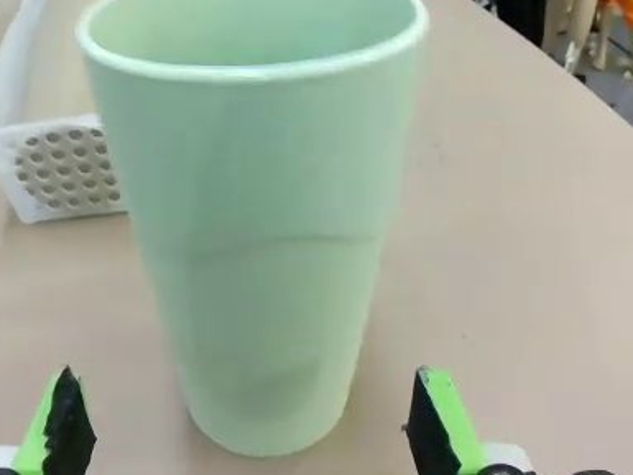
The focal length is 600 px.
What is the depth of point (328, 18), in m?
0.163
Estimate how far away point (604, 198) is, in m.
0.324
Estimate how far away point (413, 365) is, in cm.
24.3
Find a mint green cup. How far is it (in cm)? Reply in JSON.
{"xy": [255, 83], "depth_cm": 10.9}
